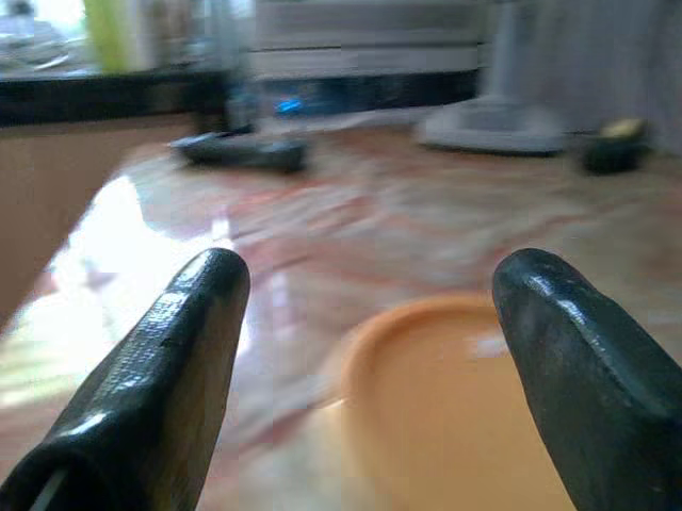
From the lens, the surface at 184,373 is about 6.4 cm away.
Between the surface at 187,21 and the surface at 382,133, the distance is 55.8 cm.
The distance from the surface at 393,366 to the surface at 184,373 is 12.0 cm.
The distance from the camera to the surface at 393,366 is 17.3 cm.
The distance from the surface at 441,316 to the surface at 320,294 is 12.9 cm.
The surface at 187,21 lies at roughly 98.5 cm from the camera.
